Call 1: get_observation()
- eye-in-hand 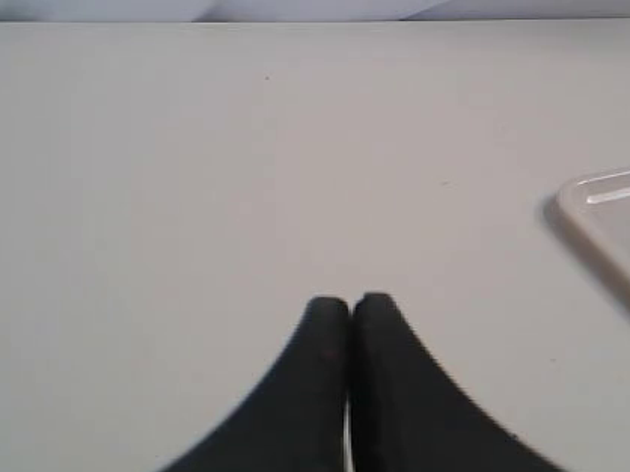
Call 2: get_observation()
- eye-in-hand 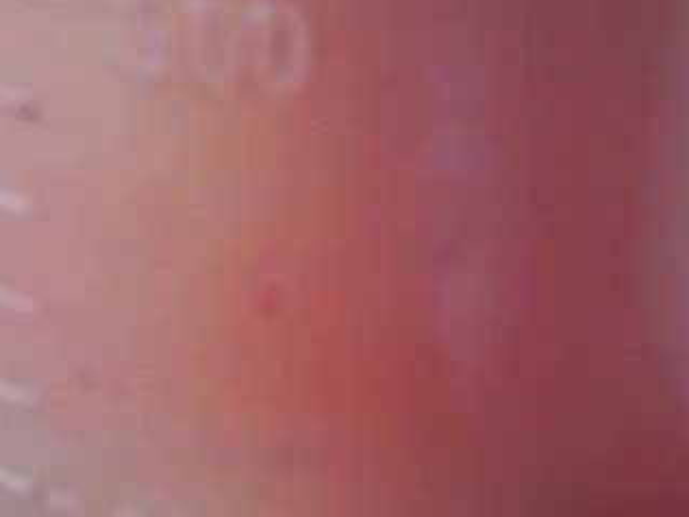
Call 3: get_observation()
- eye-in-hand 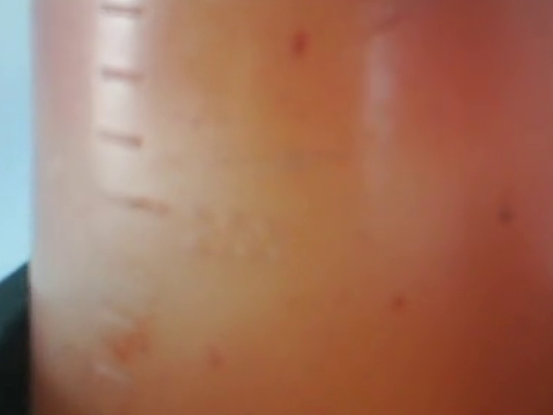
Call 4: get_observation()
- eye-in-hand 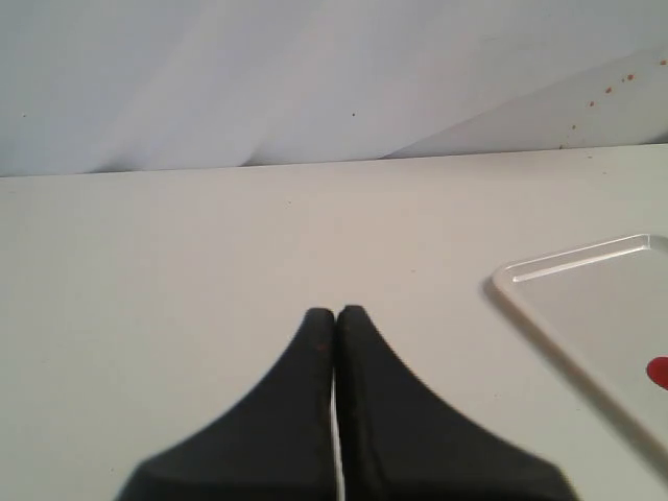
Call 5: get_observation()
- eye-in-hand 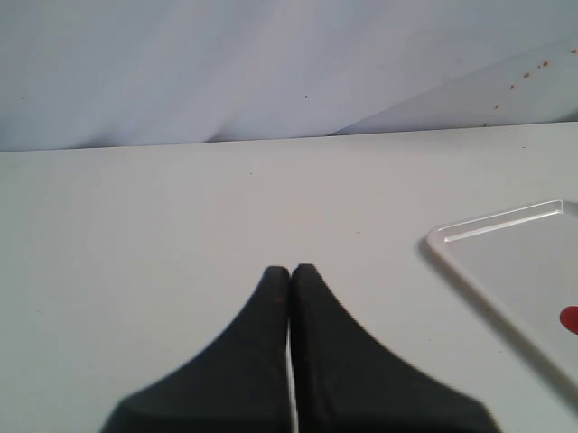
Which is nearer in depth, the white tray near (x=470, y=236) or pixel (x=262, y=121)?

the white tray near (x=470, y=236)

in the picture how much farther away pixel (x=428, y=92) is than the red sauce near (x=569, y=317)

323 millimetres

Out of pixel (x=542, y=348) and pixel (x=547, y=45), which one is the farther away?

pixel (x=547, y=45)

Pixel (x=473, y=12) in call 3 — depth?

60 millimetres

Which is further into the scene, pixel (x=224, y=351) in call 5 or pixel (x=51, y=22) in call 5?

pixel (x=51, y=22) in call 5

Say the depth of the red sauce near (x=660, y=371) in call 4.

353 millimetres

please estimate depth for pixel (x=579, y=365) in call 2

70 millimetres

